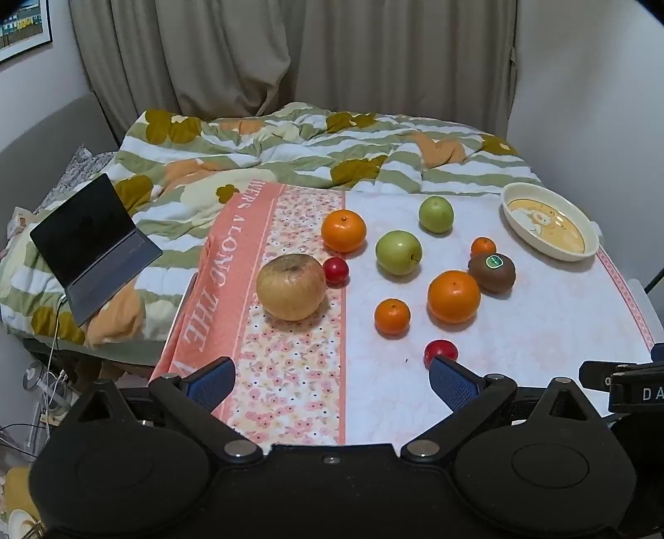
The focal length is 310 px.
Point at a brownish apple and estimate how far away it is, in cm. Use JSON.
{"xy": [291, 287], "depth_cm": 29.5}
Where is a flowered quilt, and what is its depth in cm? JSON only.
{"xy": [291, 144], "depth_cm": 96.4}
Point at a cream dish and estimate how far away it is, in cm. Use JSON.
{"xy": [549, 221], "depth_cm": 45.5}
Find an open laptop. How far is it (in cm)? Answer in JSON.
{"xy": [93, 248], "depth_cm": 69.6}
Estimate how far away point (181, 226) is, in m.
0.765
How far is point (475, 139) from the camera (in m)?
1.078
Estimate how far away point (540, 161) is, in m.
1.059
